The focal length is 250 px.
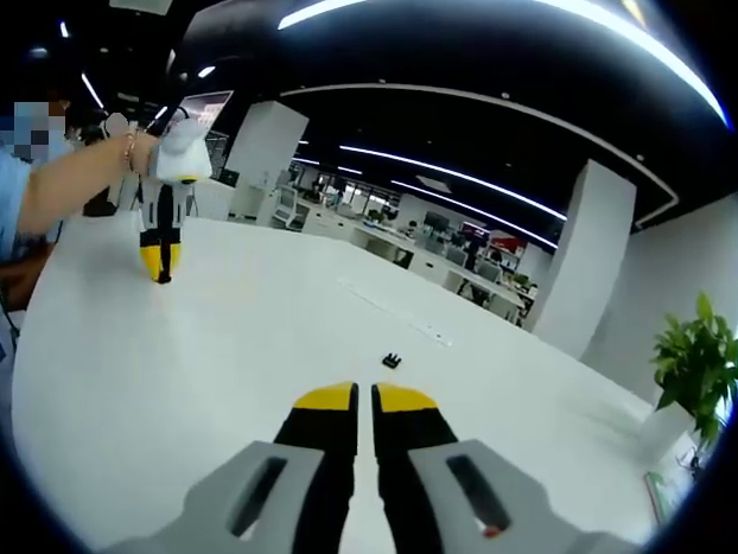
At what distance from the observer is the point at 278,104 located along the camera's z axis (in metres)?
3.605

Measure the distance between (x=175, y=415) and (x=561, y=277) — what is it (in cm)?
255.2

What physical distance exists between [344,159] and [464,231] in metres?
2.639

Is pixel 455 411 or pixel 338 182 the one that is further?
pixel 338 182

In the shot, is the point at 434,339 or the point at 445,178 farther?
the point at 445,178

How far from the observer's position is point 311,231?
301.8cm

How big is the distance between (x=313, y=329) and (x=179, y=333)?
0.573 ft

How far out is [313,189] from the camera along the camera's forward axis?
15.311ft

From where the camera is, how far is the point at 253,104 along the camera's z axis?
3479 millimetres

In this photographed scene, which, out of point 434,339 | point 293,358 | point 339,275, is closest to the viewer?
point 293,358

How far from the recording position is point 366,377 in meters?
0.263

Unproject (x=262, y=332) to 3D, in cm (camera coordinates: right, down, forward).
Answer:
(-12.2, 6.4, 26.6)

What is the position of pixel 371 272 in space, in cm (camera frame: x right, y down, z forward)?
(0.9, -1.5, 78.5)

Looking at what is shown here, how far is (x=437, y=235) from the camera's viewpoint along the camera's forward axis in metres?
4.380

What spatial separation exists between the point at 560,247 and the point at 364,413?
9.076ft

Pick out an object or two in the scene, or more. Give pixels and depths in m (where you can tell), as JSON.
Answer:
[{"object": "green potted plant", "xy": [699, 361]}, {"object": "buckle", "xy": [392, 360], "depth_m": 0.312}]

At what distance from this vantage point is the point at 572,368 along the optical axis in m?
0.591

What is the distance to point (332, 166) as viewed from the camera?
4.535 m
